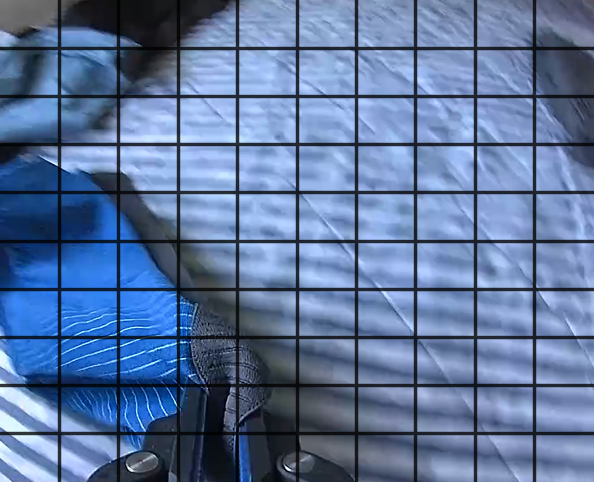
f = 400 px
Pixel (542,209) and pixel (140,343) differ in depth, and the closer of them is pixel (140,343).
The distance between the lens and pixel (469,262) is 26.4 cm.
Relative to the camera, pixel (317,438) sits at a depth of 20.5 cm.
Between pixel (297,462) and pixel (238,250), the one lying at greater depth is pixel (238,250).
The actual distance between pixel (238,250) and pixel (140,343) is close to 14.1 cm.
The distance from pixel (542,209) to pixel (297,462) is 30.2 cm.
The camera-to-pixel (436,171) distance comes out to 31.5 cm.
